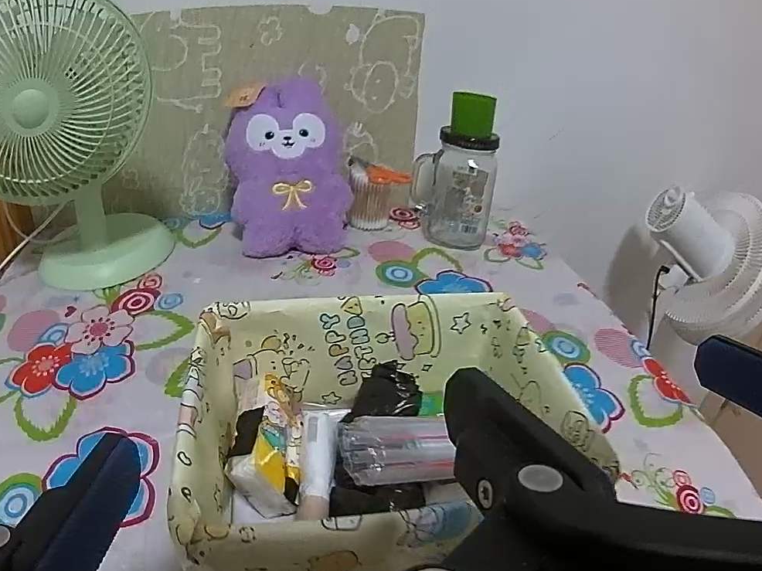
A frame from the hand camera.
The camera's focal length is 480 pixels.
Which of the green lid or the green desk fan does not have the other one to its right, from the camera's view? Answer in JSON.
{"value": "the green lid"}
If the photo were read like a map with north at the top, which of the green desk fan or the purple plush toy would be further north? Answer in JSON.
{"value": "the green desk fan"}
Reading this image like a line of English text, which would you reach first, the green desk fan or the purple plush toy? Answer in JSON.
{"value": "the green desk fan"}
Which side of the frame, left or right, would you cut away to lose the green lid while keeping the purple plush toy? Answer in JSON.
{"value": "right"}
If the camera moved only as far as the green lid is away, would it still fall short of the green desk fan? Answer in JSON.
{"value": "no"}
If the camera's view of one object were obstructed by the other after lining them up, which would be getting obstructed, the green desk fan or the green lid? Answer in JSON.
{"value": "the green lid"}
